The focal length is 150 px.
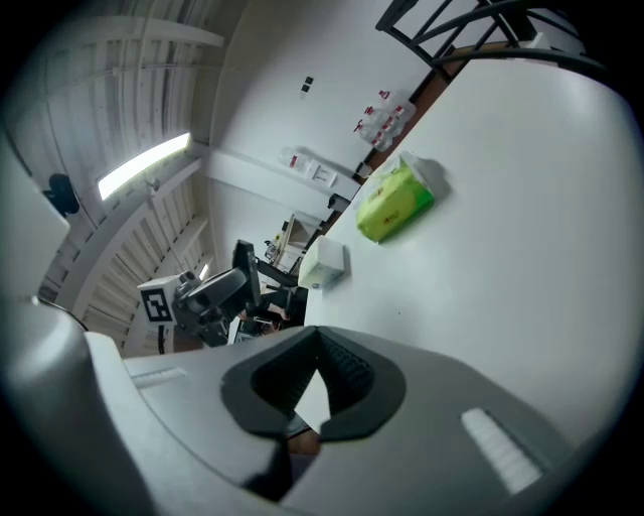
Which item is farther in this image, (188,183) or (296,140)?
(188,183)

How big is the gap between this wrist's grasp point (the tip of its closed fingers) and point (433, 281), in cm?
16.5

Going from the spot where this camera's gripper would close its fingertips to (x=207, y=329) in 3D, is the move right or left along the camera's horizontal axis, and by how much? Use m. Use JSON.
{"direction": "left", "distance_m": 0.173}

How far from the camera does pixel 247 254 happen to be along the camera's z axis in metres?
0.209

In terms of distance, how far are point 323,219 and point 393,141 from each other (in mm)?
1723

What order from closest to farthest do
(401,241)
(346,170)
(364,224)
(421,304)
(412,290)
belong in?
1. (421,304)
2. (412,290)
3. (401,241)
4. (364,224)
5. (346,170)

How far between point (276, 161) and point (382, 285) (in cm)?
265.9

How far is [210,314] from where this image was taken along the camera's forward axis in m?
0.211

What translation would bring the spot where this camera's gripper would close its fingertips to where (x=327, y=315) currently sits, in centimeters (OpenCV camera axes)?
(2.4, 11.1, 27.5)

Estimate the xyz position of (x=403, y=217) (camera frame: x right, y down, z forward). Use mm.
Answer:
(138, -61, 234)

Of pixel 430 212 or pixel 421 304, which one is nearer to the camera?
pixel 421 304

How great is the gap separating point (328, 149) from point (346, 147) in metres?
0.278

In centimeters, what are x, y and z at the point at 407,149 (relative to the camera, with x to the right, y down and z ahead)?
(20.2, -24.3, 28.8)

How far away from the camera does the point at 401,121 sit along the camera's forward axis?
1454 millimetres

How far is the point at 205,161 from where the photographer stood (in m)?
2.037

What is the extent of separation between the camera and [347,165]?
7.312 feet

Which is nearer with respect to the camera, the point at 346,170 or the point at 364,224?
the point at 364,224

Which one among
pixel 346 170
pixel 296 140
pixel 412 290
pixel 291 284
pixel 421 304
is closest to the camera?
pixel 421 304

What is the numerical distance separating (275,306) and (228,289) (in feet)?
4.182

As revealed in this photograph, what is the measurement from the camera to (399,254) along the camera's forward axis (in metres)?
0.238

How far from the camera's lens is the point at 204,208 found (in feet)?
9.363

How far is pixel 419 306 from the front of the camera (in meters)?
0.174

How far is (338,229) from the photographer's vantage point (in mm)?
517

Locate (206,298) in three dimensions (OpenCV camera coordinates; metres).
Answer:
(-0.159, 0.063, 0.178)

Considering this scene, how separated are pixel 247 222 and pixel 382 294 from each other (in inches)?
138.15

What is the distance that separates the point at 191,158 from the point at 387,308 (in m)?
3.355

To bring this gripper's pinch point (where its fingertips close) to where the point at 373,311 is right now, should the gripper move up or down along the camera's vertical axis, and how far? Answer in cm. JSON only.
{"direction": "down", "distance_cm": 4.9}
